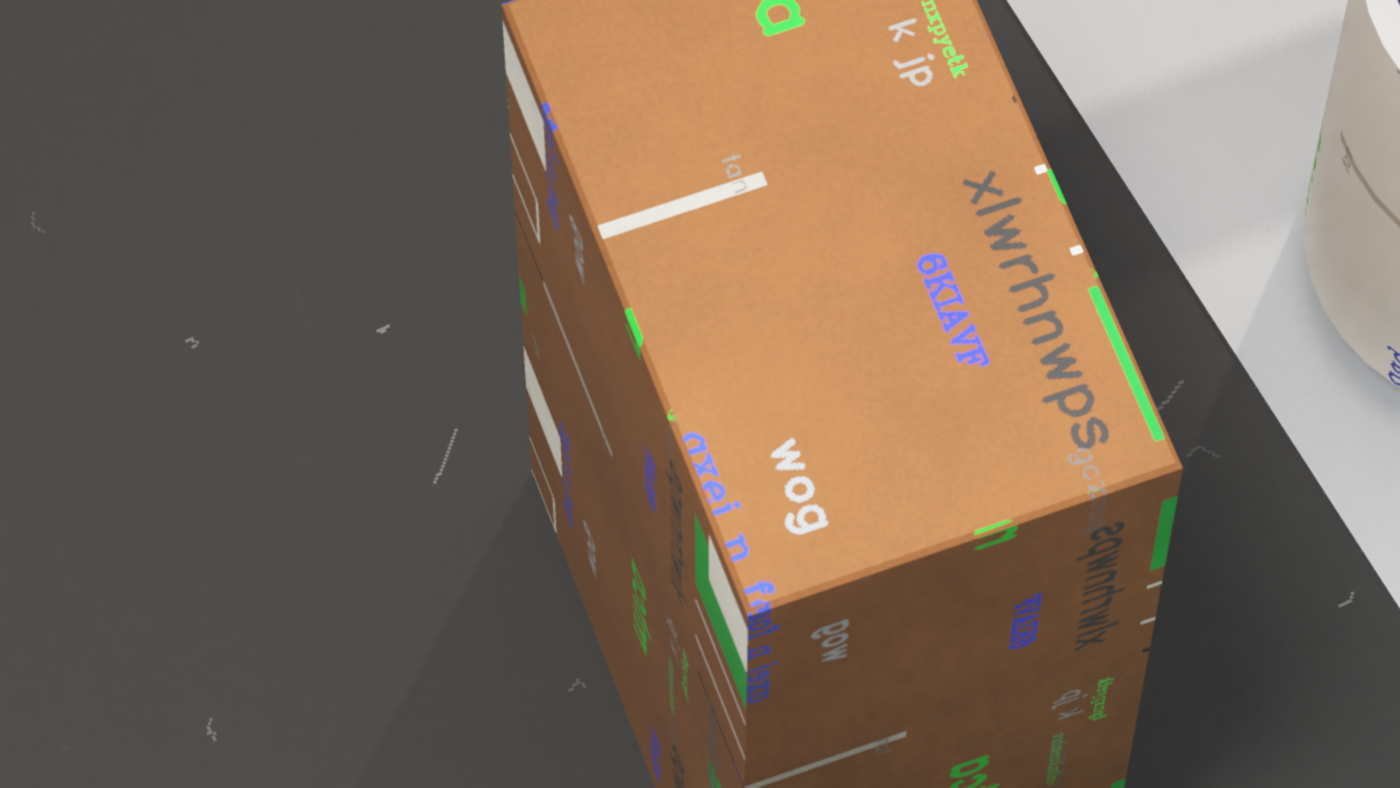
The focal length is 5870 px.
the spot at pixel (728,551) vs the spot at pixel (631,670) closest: The spot at pixel (728,551)
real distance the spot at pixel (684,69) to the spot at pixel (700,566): 70 mm
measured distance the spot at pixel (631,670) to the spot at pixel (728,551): 142 mm
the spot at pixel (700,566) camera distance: 817 mm
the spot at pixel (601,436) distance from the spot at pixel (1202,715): 135 mm
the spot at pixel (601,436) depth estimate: 874 mm
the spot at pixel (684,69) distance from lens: 822 mm
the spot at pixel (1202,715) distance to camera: 957 mm
